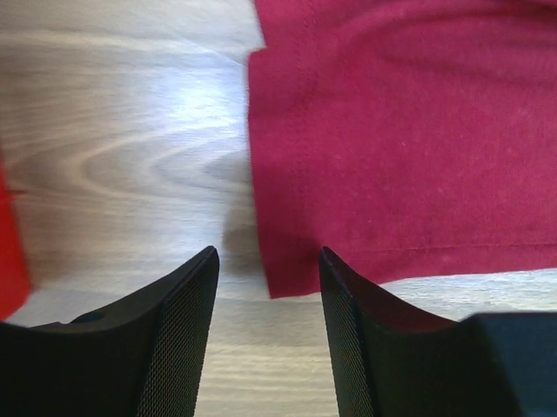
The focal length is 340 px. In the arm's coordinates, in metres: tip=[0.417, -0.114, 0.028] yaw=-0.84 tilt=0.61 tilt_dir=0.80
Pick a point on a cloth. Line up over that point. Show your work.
Cloth: at (403, 119)
Spot straight below the gripper: (267, 249)
Error right in the image ~ 0.055 m
Error up in the image ~ 0.058 m
Image right, in the arm's axes = (cos(yaw), sin(yaw)) = (cos(-0.84), sin(-0.84)) = (0.667, -0.745)
Image up, in the arm's axes = (-sin(yaw), cos(yaw)) = (0.745, 0.667)
Move = error right * image right + error up * image up = 0.055 * (0.667, -0.745) + 0.058 * (0.745, 0.667) = (0.080, -0.002) m
Goal = tip + move = (0.417, -0.114) + (0.080, -0.002) = (0.497, -0.116) m
Length of the move = sqrt(0.080**2 + (-0.002)**2) = 0.080 m
Already lined up (within 0.02 m)? 0.080 >= 0.02, so no
